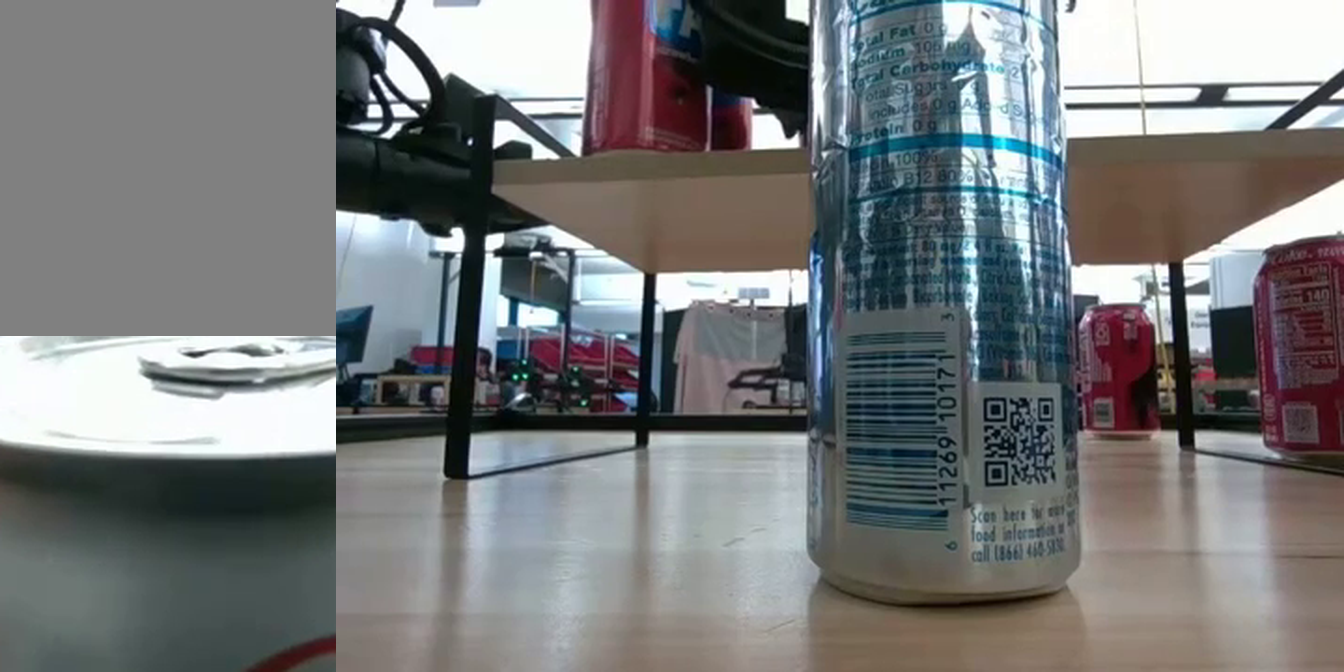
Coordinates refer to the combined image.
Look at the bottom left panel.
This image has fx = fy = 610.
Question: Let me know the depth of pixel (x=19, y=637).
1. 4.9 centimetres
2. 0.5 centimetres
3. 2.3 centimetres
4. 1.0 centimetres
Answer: 1

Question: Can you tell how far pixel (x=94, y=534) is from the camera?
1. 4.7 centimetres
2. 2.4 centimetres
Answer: 1

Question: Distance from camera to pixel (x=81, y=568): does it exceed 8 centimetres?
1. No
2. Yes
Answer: 1

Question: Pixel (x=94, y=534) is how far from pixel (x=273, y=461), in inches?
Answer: 0.6 inches.

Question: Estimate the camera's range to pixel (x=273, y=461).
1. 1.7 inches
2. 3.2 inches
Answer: 1

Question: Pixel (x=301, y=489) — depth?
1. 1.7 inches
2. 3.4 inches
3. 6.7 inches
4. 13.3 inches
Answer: 1

